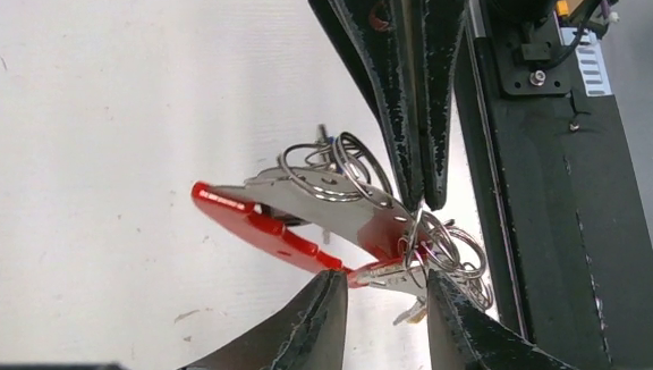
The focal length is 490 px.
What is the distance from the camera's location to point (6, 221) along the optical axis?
0.367m

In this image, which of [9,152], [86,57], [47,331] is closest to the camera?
[47,331]

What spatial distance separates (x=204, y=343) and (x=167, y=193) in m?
0.113

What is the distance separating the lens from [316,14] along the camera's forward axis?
16.2 cm

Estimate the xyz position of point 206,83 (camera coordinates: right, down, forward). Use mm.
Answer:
(-92, -79, 410)

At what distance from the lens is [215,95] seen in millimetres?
407

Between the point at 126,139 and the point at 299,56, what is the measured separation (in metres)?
0.150

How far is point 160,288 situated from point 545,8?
1.284 feet

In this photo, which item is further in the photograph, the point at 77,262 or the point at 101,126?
the point at 101,126

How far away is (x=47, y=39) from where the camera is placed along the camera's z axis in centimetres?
41.0

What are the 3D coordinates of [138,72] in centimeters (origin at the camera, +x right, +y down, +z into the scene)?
(-14.3, -8.6, 40.8)

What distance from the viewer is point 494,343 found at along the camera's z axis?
83 mm

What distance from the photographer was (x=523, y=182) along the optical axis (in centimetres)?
40.9

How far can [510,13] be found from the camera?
1.450 ft

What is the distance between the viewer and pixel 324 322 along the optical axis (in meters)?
0.099

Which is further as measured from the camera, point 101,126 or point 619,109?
point 619,109

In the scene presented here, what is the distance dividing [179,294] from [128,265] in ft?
0.135

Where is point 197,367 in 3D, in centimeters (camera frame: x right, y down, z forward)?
(-2.0, 2.9, 7.9)

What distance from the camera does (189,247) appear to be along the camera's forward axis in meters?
0.370

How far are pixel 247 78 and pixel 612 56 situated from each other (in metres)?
0.347

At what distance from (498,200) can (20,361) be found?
368mm

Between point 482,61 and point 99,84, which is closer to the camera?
point 99,84

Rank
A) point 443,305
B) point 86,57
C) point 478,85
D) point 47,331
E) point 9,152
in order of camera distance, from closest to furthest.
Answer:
point 443,305 < point 47,331 < point 9,152 < point 86,57 < point 478,85
